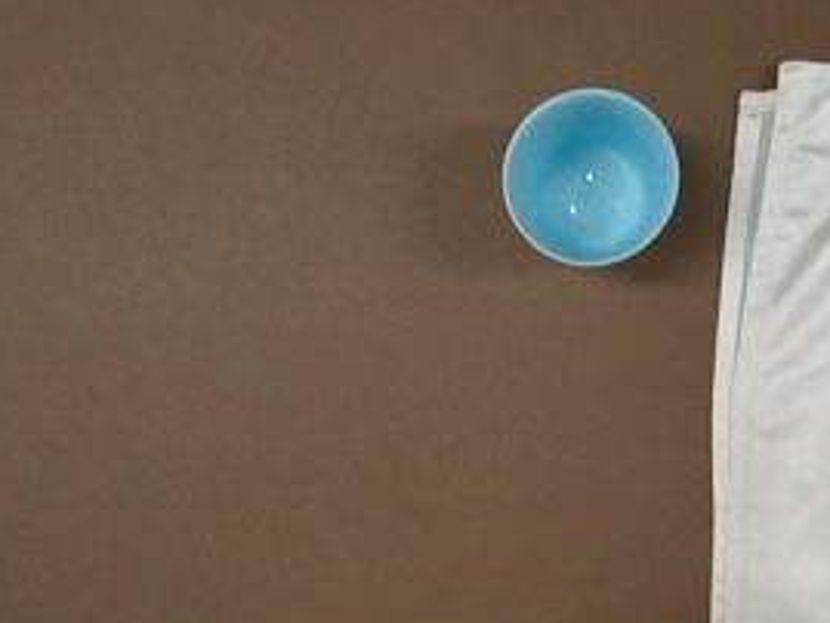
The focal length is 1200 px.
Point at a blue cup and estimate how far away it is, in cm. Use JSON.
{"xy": [593, 161], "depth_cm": 59.4}
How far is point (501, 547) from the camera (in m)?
0.62
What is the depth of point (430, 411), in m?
0.61
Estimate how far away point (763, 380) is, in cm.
60.8
